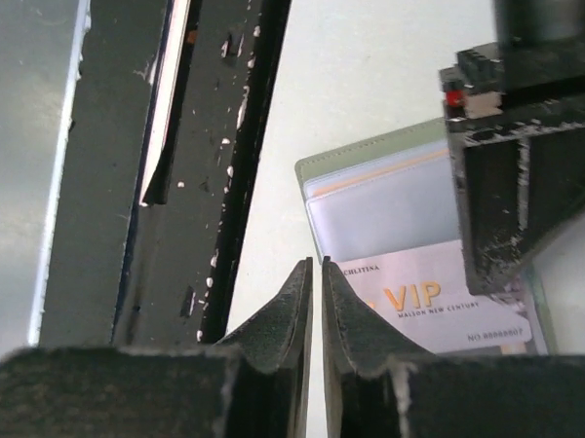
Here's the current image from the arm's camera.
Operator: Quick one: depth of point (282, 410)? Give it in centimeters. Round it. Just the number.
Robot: 5
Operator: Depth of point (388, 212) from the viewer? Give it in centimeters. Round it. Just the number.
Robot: 22
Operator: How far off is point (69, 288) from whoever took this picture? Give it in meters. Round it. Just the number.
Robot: 0.28
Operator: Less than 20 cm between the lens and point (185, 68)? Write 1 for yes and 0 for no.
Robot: 0
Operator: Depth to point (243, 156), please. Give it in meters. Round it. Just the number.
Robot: 0.25
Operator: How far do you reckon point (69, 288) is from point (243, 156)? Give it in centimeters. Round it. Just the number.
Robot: 15
